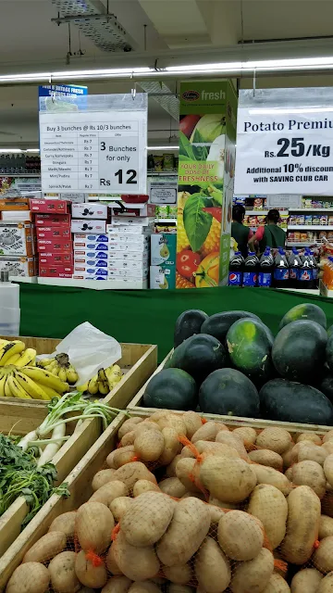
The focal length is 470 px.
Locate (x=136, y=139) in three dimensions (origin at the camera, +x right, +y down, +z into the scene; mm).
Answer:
(-226, -1180, 3559)

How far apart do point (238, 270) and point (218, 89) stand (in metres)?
1.61

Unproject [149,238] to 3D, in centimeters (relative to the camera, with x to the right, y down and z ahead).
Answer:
(-20, -68, 554)

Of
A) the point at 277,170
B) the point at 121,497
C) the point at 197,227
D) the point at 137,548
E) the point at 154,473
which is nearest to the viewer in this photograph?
the point at 137,548

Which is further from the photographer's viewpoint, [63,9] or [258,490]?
[63,9]

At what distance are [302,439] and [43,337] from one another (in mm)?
1918

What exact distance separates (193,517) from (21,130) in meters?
13.7

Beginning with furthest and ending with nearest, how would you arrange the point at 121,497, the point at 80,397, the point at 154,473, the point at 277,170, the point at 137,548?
the point at 277,170
the point at 80,397
the point at 154,473
the point at 121,497
the point at 137,548

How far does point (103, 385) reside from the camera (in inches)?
83.3

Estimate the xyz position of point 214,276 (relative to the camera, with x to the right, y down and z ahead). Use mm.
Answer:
(441, -184, 4375)

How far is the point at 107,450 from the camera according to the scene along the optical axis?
4.59 feet

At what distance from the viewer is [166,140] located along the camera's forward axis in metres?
12.7

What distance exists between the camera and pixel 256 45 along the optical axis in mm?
4332

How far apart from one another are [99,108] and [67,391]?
237 centimetres

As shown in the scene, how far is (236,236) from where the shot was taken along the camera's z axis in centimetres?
606

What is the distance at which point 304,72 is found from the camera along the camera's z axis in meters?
3.92

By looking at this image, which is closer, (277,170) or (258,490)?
(258,490)

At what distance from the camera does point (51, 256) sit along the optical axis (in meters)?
5.43

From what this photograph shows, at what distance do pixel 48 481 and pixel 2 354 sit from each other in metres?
1.10

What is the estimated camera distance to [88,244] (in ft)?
17.7

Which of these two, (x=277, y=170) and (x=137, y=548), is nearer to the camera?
(x=137, y=548)

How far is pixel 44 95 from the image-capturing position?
3781 mm

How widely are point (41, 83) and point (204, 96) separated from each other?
1489 millimetres
